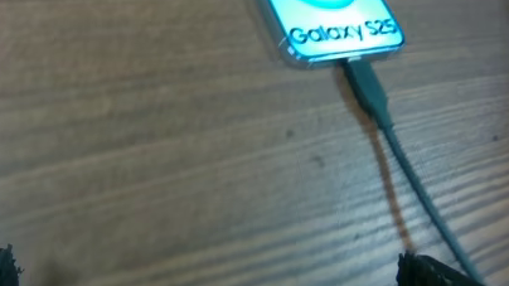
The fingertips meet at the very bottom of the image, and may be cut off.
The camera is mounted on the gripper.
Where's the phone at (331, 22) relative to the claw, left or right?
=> right
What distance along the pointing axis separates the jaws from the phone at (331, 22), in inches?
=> 4.9
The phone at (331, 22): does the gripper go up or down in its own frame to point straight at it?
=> up
